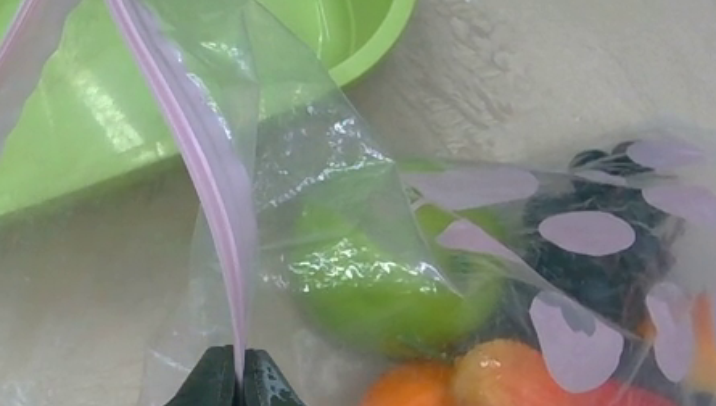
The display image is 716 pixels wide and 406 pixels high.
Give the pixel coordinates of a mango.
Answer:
(554,395)

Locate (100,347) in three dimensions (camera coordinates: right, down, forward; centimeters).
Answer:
(-11.6, 6.5, 30.4)

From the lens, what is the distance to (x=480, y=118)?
352 mm

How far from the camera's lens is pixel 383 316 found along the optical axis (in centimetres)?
24.9

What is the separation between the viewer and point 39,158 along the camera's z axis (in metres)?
0.32

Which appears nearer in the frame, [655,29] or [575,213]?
[575,213]

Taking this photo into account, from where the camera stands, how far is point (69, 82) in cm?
33.2

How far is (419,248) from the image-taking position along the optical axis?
231 millimetres

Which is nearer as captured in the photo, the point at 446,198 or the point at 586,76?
the point at 446,198

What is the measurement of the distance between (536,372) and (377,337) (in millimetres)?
60

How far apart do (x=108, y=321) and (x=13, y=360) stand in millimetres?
46

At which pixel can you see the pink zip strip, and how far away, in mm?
(208,178), 131 mm

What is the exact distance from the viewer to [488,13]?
368mm

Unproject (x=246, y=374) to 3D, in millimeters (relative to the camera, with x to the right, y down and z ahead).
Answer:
(-19, 29, 117)

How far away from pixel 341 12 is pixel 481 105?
0.08 m

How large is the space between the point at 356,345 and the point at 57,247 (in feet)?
0.49

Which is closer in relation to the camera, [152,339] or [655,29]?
[152,339]

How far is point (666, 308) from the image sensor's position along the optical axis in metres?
0.24

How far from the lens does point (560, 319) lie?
0.741ft
